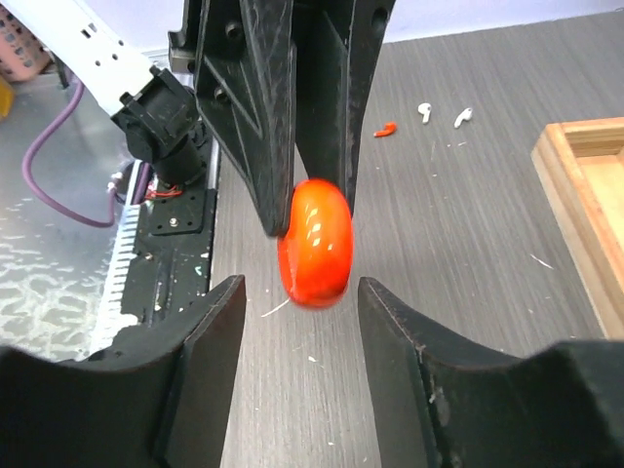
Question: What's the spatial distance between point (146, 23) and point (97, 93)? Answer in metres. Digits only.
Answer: 0.355

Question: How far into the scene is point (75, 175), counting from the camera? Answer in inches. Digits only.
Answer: 22.2

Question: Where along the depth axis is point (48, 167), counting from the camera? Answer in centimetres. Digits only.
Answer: 58.0

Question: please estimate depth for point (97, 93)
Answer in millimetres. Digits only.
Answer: 391

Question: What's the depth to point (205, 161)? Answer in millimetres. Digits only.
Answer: 536

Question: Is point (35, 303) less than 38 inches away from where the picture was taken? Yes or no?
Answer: Yes.

